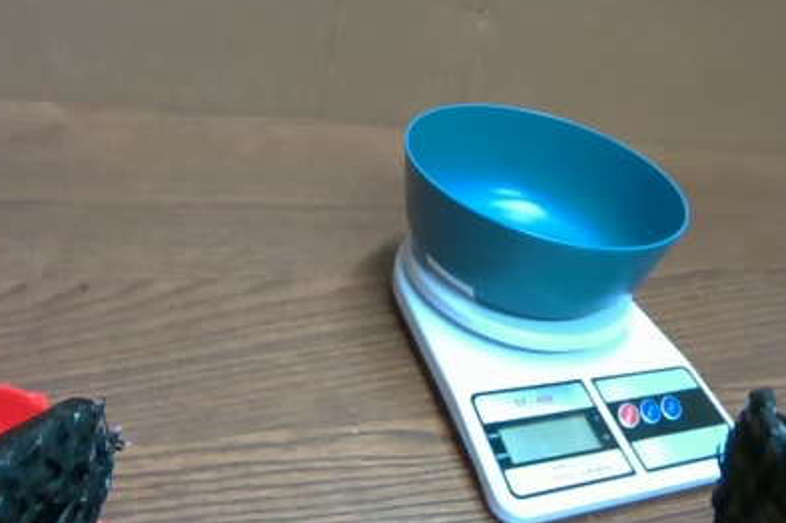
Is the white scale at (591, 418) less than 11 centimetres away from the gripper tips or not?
no
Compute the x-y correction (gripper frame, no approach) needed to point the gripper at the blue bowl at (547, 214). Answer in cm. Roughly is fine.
right by 8 centimetres, down by 13 centimetres
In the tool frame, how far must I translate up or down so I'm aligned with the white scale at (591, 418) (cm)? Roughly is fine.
down by 17 centimetres
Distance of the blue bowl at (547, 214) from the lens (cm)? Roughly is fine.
45 centimetres
